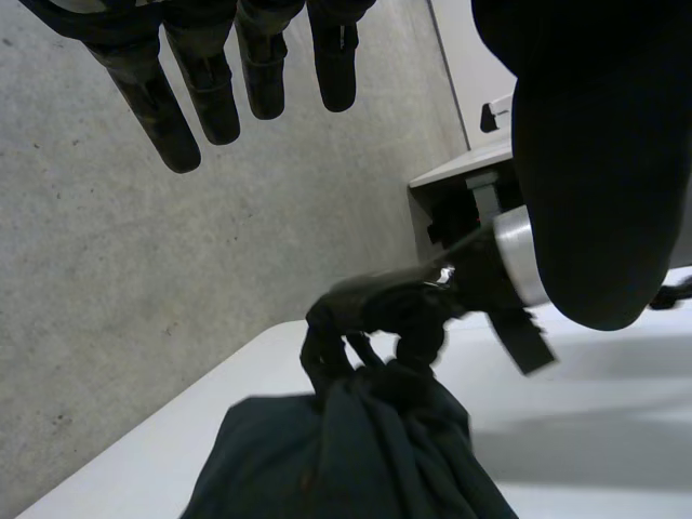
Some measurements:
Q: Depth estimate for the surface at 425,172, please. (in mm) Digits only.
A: 1919
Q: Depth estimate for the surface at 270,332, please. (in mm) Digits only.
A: 894
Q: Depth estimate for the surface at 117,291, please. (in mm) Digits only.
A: 676
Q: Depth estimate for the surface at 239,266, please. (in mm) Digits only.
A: 903
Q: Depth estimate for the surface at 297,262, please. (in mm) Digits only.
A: 1067
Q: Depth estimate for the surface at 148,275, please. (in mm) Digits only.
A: 727
